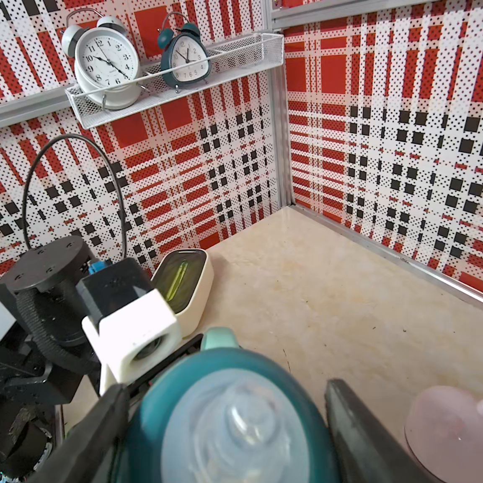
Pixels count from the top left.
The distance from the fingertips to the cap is 9.6 inches.
